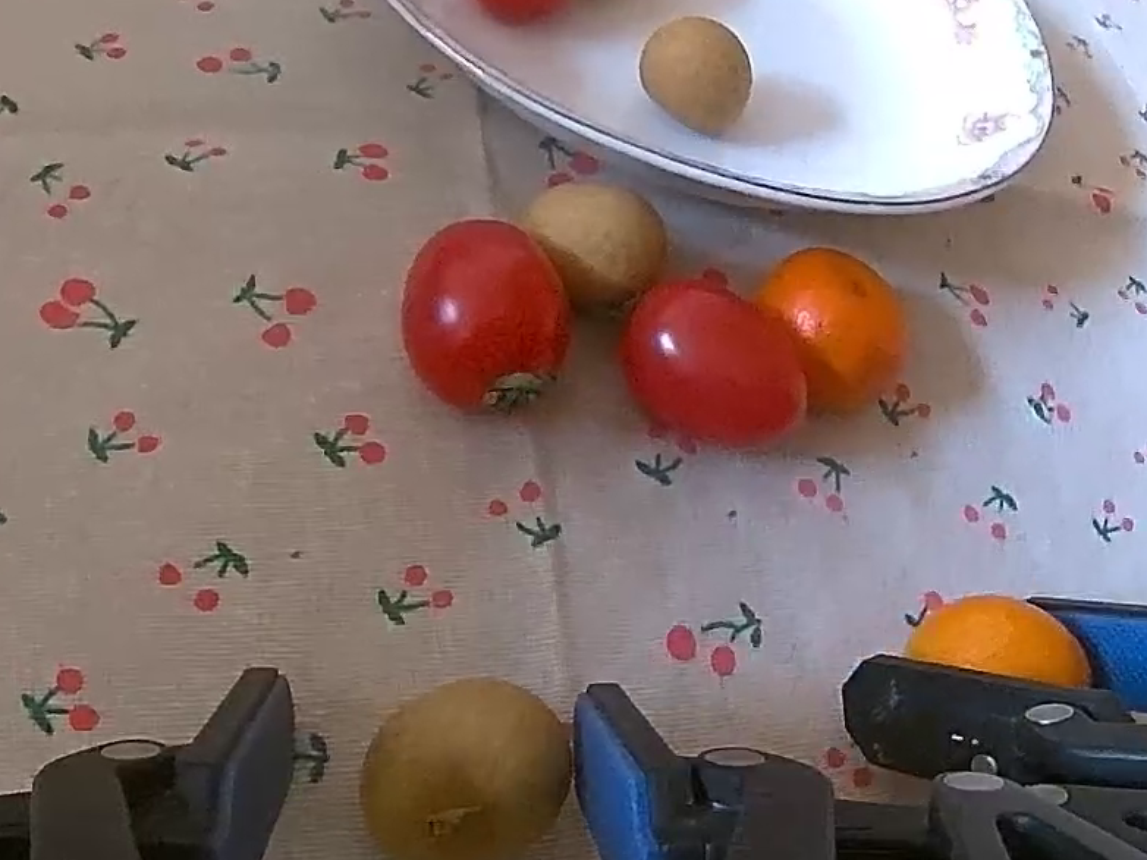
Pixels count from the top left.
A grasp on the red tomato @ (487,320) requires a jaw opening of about 3 centimeters.
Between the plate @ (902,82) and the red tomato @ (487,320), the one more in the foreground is the red tomato.
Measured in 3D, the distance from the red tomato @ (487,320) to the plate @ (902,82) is 16 centimeters.
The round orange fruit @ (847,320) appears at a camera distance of 20 centimeters.
